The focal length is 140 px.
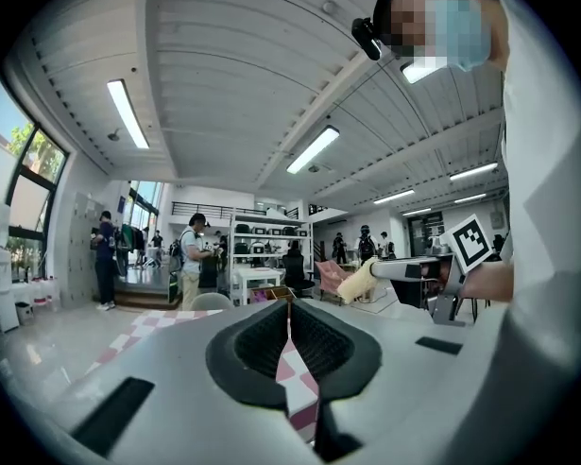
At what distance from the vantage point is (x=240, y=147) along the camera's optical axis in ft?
7.393

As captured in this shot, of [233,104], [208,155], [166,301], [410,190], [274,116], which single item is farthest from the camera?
[410,190]

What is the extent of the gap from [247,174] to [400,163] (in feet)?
11.042

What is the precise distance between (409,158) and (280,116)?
2517mm

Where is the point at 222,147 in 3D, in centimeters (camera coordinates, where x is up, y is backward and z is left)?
(152.0, -218.6, 122.1)

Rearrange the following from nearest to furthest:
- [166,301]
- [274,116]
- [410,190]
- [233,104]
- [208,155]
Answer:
[233,104] < [274,116] < [166,301] < [208,155] < [410,190]

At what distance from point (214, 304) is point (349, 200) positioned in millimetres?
5055

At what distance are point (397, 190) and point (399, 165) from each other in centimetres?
154.8

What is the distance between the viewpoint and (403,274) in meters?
0.169

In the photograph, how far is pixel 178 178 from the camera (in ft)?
8.505

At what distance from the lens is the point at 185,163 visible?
245.1cm

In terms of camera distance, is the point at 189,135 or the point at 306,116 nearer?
the point at 306,116

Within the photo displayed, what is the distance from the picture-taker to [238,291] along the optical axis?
2.610 meters

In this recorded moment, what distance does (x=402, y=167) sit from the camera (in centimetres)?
262.8

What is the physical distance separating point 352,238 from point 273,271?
14.612 ft

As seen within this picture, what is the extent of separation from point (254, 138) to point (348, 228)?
16.496 feet

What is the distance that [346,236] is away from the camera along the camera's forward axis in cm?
581.5

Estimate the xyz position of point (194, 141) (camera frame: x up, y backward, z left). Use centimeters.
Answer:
(155.6, -189.9, 164.5)

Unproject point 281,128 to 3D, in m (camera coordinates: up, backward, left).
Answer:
(1.578, -1.859, 0.139)

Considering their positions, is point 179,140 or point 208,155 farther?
point 208,155

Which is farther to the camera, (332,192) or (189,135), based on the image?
(332,192)

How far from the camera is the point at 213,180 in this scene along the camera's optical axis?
3021 millimetres

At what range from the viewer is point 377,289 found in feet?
10.757
